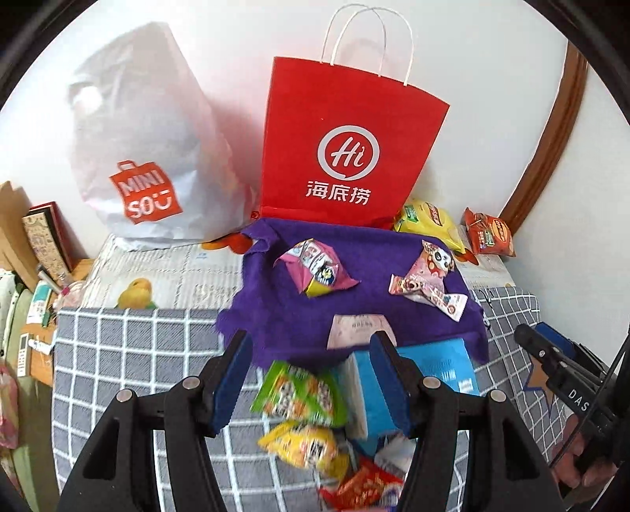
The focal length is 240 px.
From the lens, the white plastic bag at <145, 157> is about 7.9 inches away.
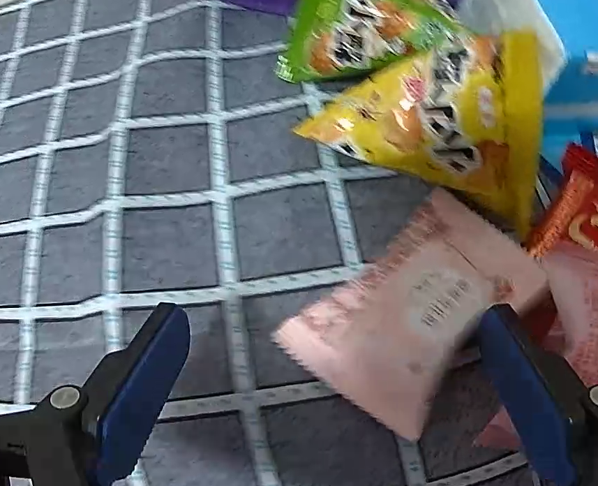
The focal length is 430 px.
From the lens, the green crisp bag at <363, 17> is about 5.8 inches away.
